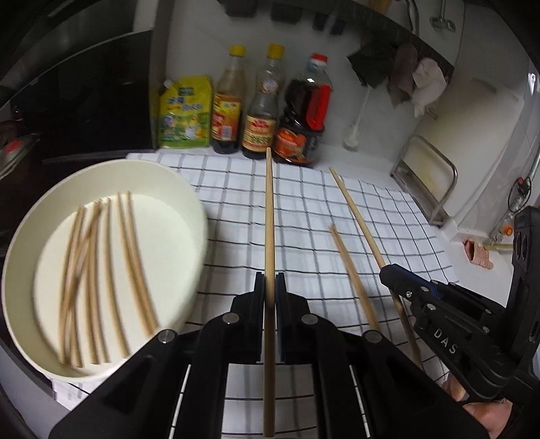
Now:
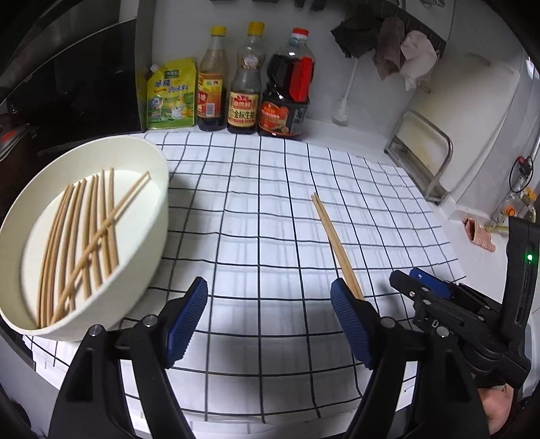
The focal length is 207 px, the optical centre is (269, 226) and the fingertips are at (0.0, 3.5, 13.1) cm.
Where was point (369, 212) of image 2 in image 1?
[380, 241]
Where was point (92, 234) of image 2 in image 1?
[116, 264]
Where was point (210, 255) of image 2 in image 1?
[240, 290]
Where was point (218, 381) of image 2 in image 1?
[257, 406]
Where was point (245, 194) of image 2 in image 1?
[268, 225]
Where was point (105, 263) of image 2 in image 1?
[135, 297]
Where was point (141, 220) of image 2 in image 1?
[172, 253]
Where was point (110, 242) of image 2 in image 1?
[138, 274]
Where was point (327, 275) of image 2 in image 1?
[347, 305]
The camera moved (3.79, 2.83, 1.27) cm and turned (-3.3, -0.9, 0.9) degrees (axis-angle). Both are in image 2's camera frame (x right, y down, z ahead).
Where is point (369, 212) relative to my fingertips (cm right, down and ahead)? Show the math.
Same point in image 1: (380, 241)
Lens distortion: too large to triangulate
Depth ~ 32.2 cm
Right of the camera ~ 16.9 cm
Down from the camera ~ -2.3 cm
From the fingertips = (right, down, depth) - fingertips = (16.9, -2.3, 32.2) - (0.0, 3.5, 13.1) = (16.9, -5.8, 19.1) cm
Between the fingers? no
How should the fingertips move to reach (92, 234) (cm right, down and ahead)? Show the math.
Same point in image 1: (116, 264)
Lens distortion: too large to triangulate
Depth ~ 18.0 cm
Right of the camera ~ -21.1 cm
Down from the camera ~ 1.0 cm
From the fingertips = (right, down, depth) - fingertips = (-21.1, 1.0, 18.0) - (0.0, 3.5, 13.1) = (-21.1, -2.5, 4.9) cm
Between the fingers? no
